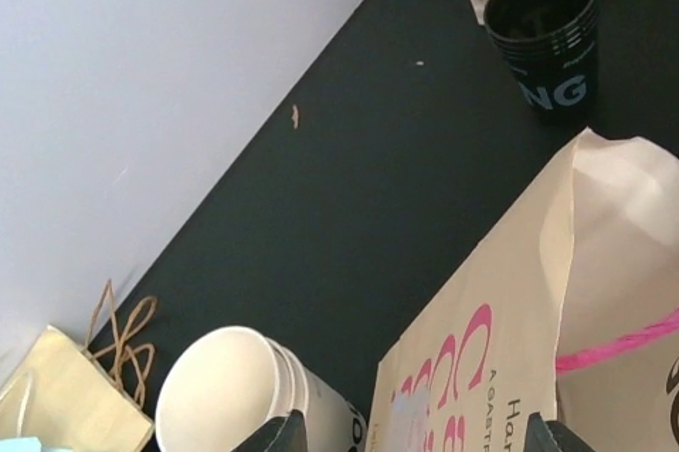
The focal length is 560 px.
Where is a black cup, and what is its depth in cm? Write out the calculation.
Location: (542, 13)
Edge pixels: (492, 40), (596, 40)
Span in the image = 596 − 492 = 104 px
Actual span ≈ 8.0 cm
Distance from the camera = focal length × actual span ÷ span in the image = 560 × 8.0 ÷ 104 = 43.1 cm
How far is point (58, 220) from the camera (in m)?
0.56
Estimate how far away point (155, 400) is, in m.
0.54
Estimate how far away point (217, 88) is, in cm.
63.6
